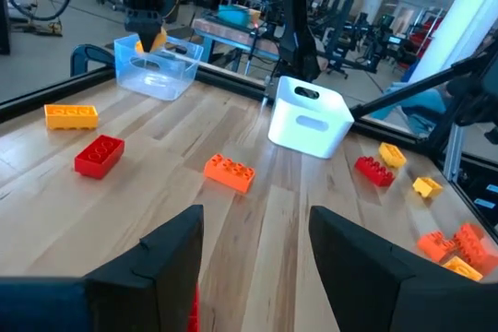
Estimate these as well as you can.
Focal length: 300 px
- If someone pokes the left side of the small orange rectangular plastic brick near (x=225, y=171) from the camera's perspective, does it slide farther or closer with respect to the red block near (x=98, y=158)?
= farther
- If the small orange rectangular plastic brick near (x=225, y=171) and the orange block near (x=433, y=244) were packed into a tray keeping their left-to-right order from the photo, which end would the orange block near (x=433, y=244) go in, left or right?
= right
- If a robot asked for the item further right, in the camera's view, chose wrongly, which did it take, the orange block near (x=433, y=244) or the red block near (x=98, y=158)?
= the red block
